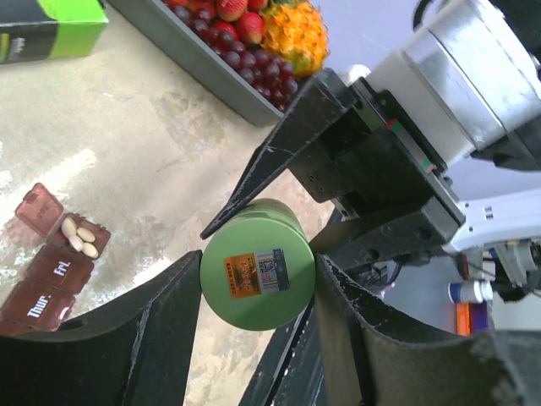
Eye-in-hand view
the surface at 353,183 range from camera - 19 centimeters
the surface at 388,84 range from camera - 15 centimeters
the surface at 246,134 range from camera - 45 centimeters
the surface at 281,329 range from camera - 42 centimeters
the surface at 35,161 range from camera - 27 centimeters
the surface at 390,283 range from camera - 61 centimeters
